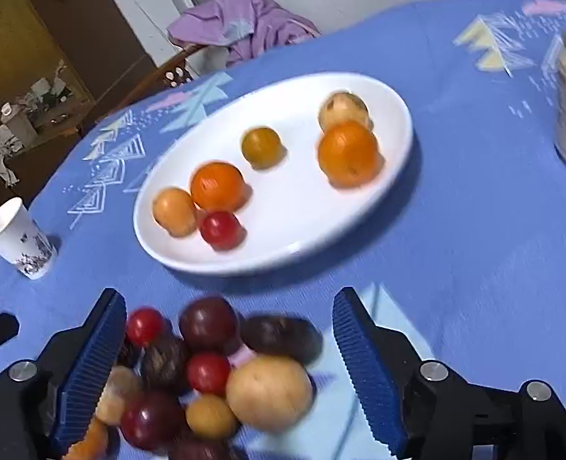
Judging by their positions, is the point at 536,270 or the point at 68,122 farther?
the point at 68,122

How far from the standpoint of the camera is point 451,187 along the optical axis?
26.8 centimetres

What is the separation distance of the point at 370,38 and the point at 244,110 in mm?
220

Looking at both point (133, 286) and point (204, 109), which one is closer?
point (133, 286)

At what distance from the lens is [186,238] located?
12.93 inches

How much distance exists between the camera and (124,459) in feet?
0.685

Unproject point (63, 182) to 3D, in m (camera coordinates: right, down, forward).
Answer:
(-0.362, -0.075, 0.565)

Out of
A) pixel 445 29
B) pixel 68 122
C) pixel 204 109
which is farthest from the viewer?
pixel 68 122

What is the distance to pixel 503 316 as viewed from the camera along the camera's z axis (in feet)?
0.624

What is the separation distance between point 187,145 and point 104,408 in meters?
0.289

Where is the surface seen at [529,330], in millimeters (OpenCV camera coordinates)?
(137, 57, 178)

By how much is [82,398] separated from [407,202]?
250mm

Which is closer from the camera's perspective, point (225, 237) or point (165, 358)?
point (165, 358)

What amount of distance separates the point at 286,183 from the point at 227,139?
0.388 feet

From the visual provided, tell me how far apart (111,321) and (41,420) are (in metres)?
0.041

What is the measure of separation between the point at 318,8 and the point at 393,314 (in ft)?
4.215

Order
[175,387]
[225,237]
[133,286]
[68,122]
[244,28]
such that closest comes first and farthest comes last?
[175,387]
[225,237]
[133,286]
[244,28]
[68,122]

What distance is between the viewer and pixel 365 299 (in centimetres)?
23.7

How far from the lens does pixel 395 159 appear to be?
0.267 metres

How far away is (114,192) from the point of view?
1.535ft

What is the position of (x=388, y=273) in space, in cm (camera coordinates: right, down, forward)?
(6.8, 2.8, 24.3)

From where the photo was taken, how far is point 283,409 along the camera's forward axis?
0.609 ft

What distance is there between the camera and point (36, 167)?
3.938 ft
